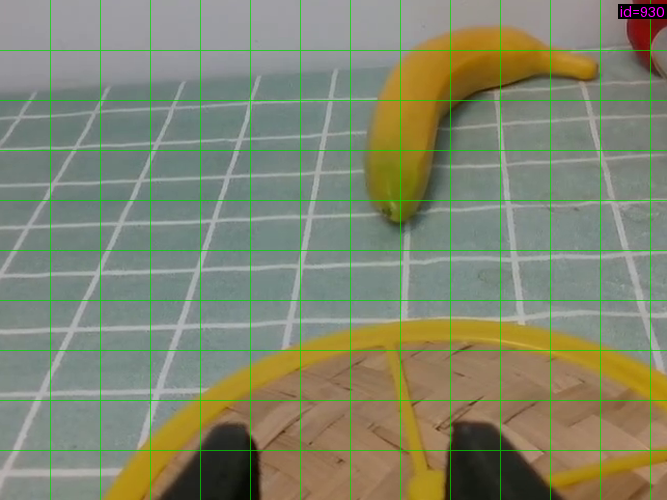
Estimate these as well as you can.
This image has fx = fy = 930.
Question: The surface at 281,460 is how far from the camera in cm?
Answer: 29.5

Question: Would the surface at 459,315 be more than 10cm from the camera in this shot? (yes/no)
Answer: yes

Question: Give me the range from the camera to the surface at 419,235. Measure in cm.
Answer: 40.1

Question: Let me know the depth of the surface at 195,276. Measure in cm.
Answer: 39.1

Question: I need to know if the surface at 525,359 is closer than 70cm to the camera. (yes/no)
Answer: yes

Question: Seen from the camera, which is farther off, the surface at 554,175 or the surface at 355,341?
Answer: surface at 554,175

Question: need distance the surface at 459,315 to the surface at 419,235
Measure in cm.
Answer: 5.5

